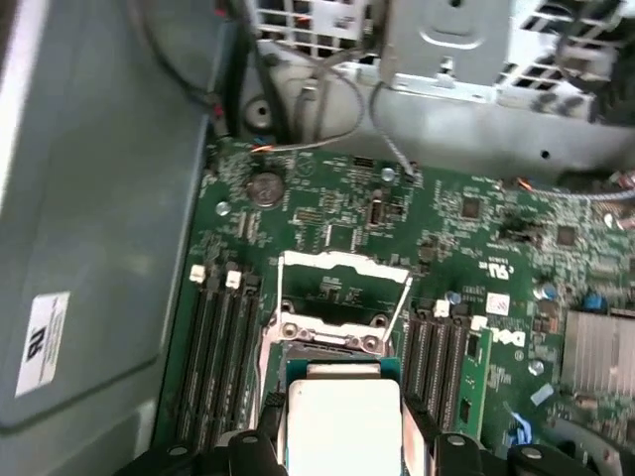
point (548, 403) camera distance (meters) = 0.22
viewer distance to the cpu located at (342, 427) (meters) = 0.14
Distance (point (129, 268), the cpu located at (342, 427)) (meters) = 0.11
